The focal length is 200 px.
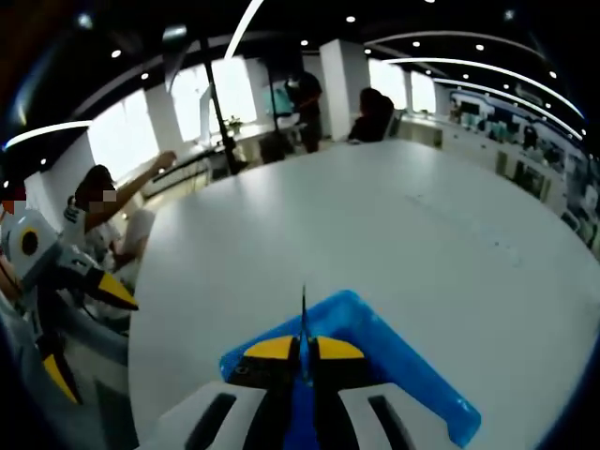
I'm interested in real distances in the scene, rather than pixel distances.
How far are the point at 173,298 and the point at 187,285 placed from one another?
3.1cm

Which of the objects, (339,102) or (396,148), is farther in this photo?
(339,102)

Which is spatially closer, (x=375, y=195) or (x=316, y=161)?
(x=375, y=195)

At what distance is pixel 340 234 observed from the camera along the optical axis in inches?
12.11

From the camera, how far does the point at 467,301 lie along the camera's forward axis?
173mm

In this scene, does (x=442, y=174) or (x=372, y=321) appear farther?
(x=442, y=174)

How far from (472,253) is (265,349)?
32.3 cm

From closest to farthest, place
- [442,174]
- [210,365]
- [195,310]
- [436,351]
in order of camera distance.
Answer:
[436,351] → [210,365] → [195,310] → [442,174]

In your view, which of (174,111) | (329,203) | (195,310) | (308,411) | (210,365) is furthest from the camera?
(174,111)

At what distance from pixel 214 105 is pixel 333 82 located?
3264 mm

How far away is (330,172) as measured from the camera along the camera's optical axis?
53.8 cm

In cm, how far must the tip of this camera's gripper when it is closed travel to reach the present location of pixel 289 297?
10.4

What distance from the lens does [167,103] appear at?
7.776 ft

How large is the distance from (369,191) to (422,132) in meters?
2.870

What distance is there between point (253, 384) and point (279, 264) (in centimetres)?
21.7

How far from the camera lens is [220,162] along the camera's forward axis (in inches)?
72.63

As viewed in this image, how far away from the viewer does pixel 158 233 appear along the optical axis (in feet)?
1.322

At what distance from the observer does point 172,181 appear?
327.3cm

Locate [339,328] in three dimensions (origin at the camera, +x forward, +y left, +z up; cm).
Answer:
(17.8, -3.7, -8.7)

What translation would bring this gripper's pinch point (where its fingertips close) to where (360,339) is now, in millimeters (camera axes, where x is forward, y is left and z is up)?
(37, -50, -31)

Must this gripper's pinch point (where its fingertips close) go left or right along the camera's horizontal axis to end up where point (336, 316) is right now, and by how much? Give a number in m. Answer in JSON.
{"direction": "right", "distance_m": 0.026}

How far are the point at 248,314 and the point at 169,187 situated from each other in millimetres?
4234

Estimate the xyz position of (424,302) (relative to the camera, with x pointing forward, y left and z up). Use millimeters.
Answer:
(190, -141, -72)

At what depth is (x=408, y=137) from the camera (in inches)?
98.07

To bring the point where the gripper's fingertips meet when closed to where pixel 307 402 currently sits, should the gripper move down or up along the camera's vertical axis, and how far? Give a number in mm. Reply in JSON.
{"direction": "down", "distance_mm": 78}

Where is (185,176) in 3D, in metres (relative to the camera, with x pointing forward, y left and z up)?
(3.347, 2.348, 1.267)

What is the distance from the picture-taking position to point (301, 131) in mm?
1984
